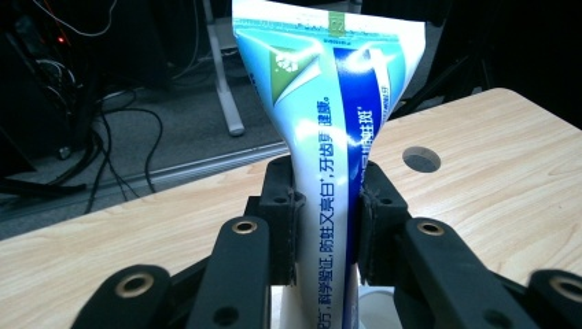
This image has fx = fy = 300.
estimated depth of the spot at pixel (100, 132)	1411 millimetres
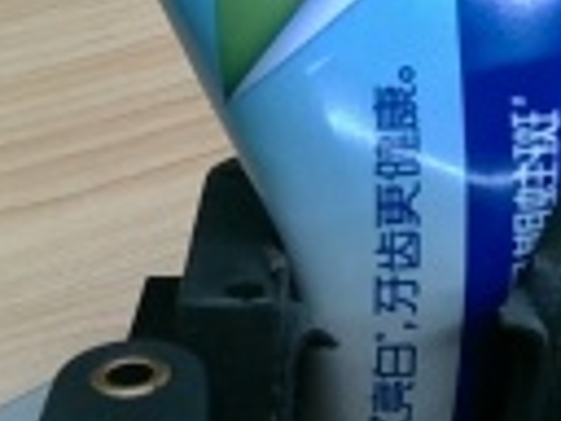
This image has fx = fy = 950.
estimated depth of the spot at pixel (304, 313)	86 millimetres
